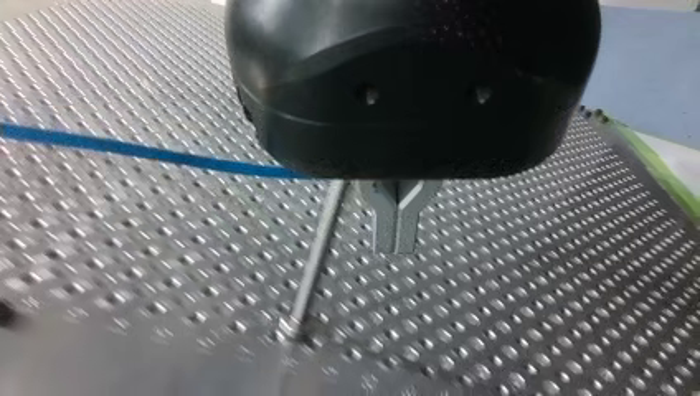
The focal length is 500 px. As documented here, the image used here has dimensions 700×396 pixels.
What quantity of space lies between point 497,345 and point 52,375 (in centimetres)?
22.2

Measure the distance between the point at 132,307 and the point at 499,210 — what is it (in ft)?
1.00

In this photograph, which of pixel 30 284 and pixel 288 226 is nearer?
pixel 30 284

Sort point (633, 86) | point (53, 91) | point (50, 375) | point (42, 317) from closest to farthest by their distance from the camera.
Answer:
1. point (50, 375)
2. point (42, 317)
3. point (53, 91)
4. point (633, 86)

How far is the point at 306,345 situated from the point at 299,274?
54 mm

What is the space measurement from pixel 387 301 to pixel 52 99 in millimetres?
307

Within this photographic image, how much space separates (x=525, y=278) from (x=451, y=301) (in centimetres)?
7.5

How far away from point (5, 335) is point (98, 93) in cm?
26.8

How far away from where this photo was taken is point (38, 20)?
0.52m

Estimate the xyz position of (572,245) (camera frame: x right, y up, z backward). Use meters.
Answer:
(0.179, -0.026, -0.416)

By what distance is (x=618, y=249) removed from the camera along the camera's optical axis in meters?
0.43

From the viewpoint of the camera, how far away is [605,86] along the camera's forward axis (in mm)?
1021

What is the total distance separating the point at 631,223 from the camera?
19.03 inches

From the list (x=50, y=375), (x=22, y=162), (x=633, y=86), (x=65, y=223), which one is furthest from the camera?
(x=633, y=86)

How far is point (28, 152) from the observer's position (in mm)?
327

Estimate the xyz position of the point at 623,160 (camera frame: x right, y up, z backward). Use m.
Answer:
(0.340, 0.067, -0.641)

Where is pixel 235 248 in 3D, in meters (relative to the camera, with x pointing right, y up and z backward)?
(-0.073, -0.021, -0.304)

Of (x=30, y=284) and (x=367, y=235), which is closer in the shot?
(x=30, y=284)

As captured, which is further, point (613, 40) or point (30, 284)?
point (613, 40)

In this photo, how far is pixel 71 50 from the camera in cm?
48.2

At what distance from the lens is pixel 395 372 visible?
0.25 m

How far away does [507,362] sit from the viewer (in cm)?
27.9

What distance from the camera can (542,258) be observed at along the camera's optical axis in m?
0.39
